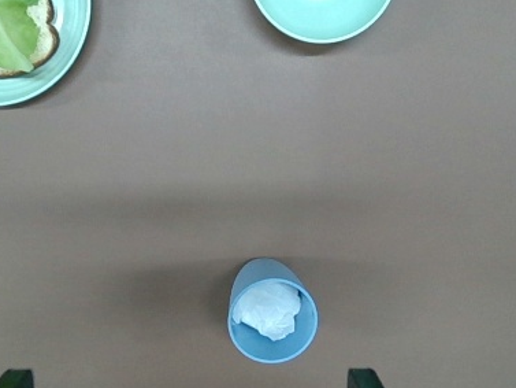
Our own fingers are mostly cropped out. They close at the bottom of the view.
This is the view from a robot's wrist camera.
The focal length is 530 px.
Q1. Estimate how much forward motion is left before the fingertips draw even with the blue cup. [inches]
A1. 13.8

